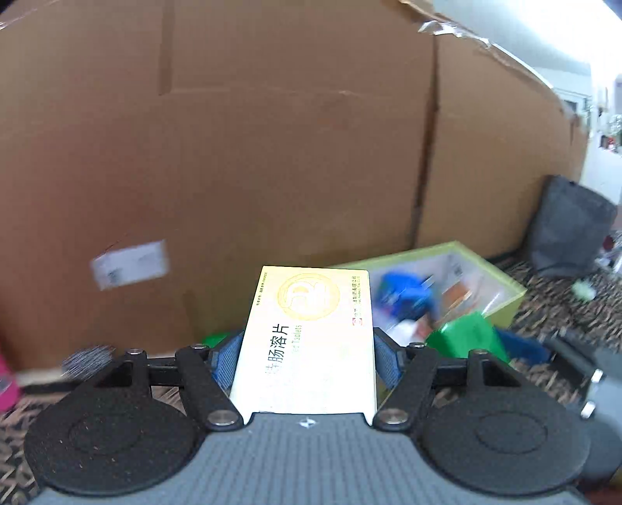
> From where the camera sits, does pixel (533, 244) lie nearer than pixel (386, 303)? Answer yes or no.
no
> What distance is pixel (549, 206) from the camera at?
roughly 49.7 cm
> What's the z-distance of pixel (238, 283) from the camera?
roughly 33.9 cm
> What is the distance between pixel (549, 206) and pixel (533, 244), measured point to point?
roughly 10.4 cm
